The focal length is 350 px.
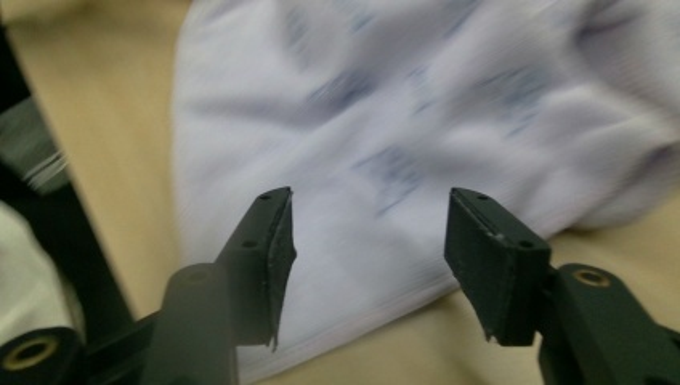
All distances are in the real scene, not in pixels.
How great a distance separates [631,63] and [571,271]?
5.47 inches

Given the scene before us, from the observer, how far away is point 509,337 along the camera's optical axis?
7.1 cm

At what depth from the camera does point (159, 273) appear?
0.510ft

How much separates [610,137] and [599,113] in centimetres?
1.2

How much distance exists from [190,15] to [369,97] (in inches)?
6.35

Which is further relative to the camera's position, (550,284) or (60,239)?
(60,239)

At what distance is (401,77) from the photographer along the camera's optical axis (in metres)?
0.166

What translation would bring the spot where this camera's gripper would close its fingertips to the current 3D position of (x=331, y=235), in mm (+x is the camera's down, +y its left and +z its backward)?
(8, 12, -25)

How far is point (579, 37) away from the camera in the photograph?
16.1 cm

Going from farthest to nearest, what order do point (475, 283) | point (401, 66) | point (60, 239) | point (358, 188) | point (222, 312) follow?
point (60, 239) > point (401, 66) > point (358, 188) > point (475, 283) > point (222, 312)

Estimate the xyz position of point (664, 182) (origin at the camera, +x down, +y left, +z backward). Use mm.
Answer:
(-4, -121, -128)

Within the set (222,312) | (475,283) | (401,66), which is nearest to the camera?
(222,312)

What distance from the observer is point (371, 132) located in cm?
14.9

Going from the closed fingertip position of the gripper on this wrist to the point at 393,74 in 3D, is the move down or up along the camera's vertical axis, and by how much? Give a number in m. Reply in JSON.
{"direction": "up", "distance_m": 0.065}

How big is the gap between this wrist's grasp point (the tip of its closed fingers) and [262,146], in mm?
84

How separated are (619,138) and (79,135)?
0.279m

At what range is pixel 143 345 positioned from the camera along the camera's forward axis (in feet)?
0.206

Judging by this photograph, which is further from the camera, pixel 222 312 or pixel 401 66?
pixel 401 66

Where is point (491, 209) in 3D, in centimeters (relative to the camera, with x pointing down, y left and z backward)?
(0.4, -3.7, -8.5)

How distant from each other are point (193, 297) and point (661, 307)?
5.75 inches

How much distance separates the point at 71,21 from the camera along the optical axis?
0.279 meters

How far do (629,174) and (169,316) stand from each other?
0.158 m

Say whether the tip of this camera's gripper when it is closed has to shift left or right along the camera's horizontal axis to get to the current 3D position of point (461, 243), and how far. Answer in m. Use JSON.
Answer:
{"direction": "right", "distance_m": 0.022}

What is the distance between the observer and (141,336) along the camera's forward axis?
0.206 ft

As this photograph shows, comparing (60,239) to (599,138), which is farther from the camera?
(60,239)

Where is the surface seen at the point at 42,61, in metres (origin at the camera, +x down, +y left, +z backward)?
(-0.099, 0.222, -0.259)

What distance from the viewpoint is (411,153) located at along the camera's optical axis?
0.134m
